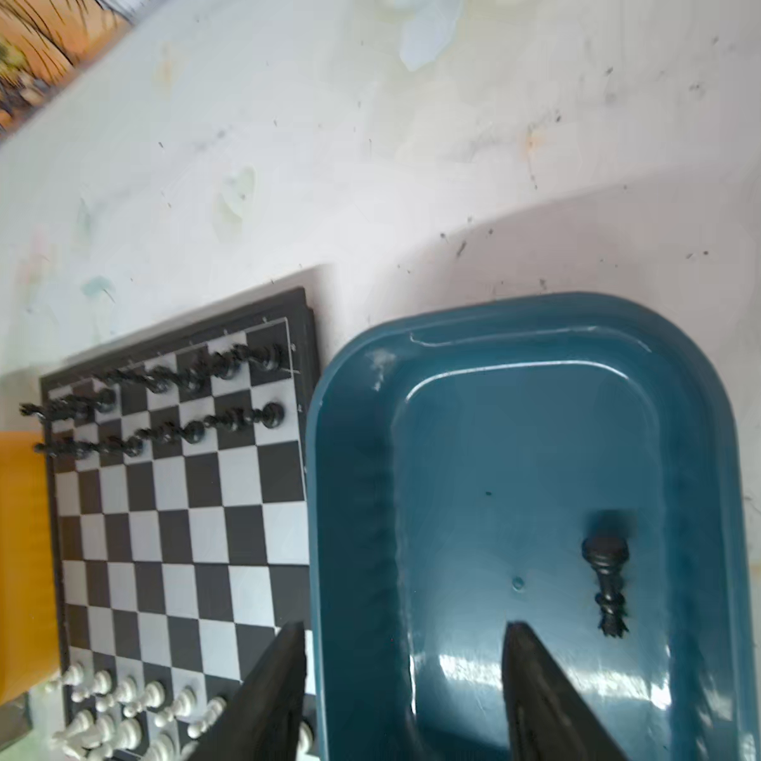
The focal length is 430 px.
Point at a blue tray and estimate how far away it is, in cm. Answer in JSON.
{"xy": [510, 426], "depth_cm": 22.0}
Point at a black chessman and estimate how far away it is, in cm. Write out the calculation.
Position in the image: (607, 553)
Edges: (605, 536), (605, 635)
Size in the image = 635 − 536 = 99 px
Real size ≈ 4.3 cm
Distance = focal length × real size / size in the image = 430 × 4.3 / 99 = 18.7 cm
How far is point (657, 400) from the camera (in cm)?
18.6
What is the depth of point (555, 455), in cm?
21.0
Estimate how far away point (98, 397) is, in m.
0.351
